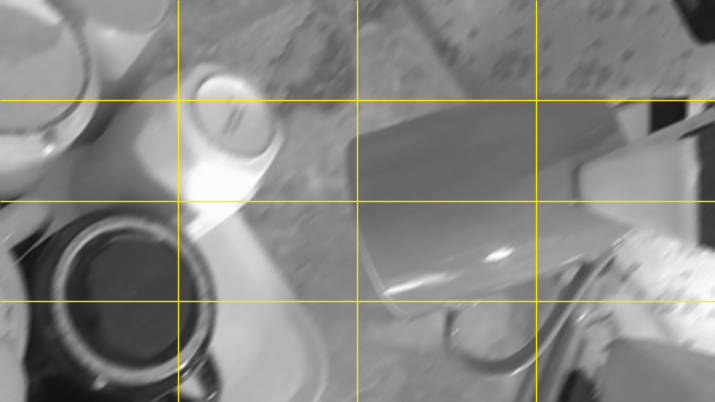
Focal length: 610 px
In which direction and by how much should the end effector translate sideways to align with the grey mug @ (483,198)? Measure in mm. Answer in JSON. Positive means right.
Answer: {"right_mm": 64}
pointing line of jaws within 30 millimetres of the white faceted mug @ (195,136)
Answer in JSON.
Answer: {"result": false}
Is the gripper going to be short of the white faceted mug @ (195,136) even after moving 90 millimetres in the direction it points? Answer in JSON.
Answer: {"result": true}
